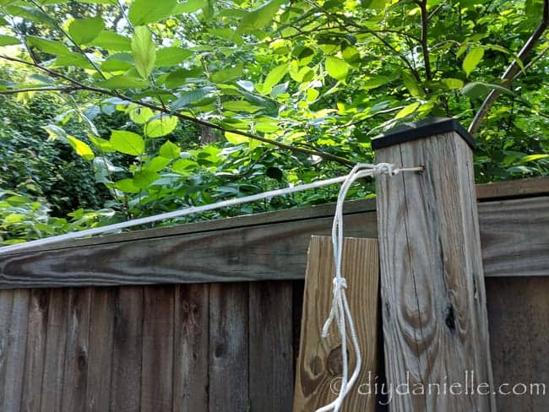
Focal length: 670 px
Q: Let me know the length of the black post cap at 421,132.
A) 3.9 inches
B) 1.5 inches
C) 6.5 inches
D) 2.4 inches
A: A
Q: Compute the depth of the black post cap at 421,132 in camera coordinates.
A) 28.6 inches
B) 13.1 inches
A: A
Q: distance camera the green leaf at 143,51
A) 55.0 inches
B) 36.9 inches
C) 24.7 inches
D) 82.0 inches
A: B
